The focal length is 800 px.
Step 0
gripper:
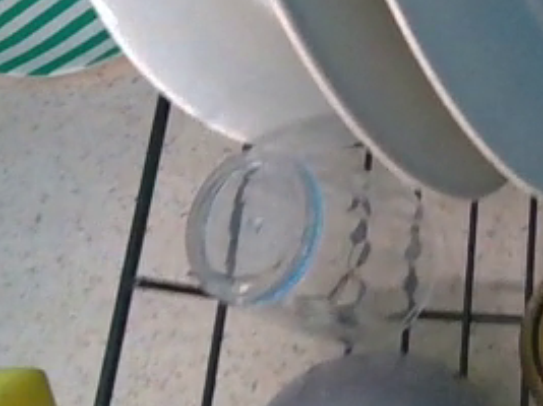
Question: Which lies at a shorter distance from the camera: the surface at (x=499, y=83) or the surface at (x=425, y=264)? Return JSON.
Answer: {"value": "surface at (x=499, y=83)"}

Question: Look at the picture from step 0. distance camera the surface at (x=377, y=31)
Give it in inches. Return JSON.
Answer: {"value_in": 7.9}

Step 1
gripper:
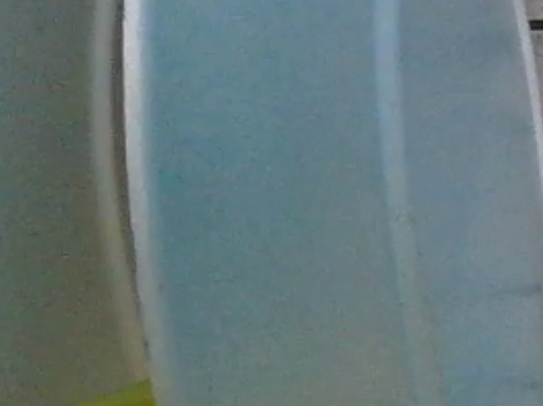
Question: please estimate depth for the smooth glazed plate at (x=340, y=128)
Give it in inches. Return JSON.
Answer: {"value_in": 3.8}

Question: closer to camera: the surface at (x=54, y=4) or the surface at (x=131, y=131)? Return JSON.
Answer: {"value": "surface at (x=131, y=131)"}

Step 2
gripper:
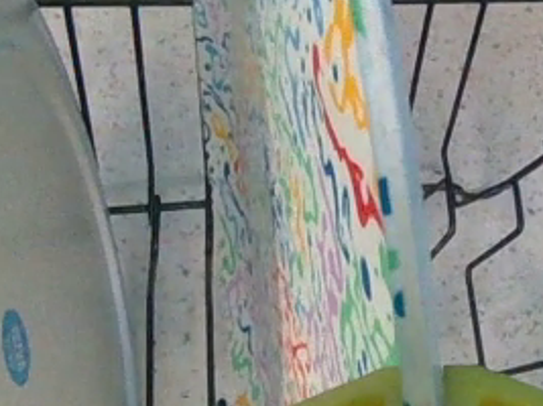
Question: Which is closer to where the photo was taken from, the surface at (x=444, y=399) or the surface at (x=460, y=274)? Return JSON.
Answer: {"value": "surface at (x=444, y=399)"}

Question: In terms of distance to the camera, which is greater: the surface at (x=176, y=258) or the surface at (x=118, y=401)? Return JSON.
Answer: {"value": "surface at (x=176, y=258)"}

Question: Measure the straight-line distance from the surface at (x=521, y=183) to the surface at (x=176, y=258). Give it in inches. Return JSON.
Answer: {"value_in": 7.6}

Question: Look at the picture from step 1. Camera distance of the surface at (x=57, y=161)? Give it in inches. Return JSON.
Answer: {"value_in": 4.1}

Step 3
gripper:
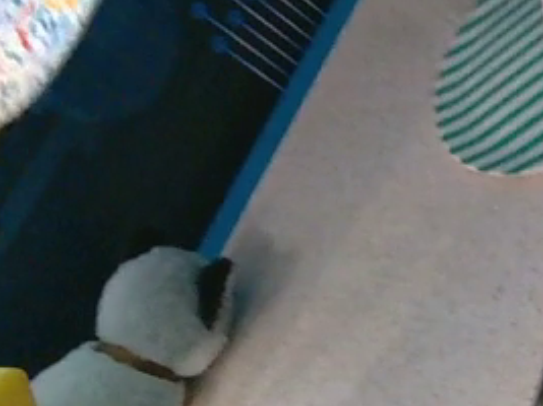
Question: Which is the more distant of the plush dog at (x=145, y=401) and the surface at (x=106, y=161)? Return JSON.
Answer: {"value": "surface at (x=106, y=161)"}

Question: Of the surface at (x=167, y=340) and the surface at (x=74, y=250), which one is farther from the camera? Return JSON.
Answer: {"value": "surface at (x=74, y=250)"}

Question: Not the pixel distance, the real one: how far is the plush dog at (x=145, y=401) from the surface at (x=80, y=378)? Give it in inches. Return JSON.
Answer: {"value_in": 2.2}

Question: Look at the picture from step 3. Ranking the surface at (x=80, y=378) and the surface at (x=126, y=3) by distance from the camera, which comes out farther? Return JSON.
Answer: {"value": "surface at (x=126, y=3)"}

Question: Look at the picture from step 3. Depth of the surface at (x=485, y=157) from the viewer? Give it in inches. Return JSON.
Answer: {"value_in": 22.6}

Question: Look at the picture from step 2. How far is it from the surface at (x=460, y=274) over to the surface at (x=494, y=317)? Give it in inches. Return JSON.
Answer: {"value_in": 1.1}

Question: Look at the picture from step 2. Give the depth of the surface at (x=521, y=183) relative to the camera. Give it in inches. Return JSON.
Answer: {"value_in": 17.4}

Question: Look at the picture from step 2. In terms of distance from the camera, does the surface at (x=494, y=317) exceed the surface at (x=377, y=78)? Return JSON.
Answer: {"value": true}

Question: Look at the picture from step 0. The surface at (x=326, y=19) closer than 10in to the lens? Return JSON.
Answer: {"value": true}

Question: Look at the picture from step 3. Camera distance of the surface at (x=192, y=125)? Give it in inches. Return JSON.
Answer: {"value_in": 35.9}

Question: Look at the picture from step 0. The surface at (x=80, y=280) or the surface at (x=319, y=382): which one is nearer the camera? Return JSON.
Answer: {"value": "surface at (x=319, y=382)"}

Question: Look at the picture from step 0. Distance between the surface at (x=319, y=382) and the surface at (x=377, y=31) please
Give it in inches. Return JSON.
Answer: {"value_in": 5.6}

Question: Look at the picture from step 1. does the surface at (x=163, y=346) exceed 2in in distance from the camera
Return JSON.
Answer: {"value": true}

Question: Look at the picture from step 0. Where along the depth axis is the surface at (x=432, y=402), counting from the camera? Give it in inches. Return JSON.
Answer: {"value_in": 11.0}

